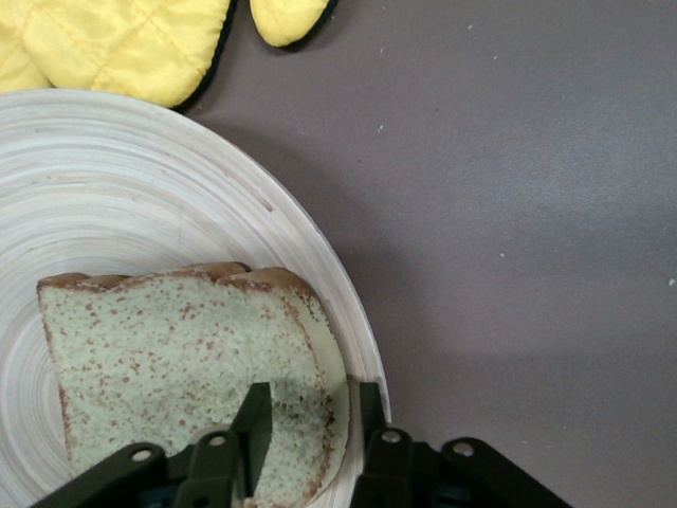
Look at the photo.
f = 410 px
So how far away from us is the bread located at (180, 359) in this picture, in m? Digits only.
0.175

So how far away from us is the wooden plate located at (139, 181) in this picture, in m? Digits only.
0.184

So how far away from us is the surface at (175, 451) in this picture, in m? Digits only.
0.181

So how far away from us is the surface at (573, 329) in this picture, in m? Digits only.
0.187

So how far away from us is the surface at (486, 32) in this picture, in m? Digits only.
0.185

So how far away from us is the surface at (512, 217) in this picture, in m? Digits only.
0.188

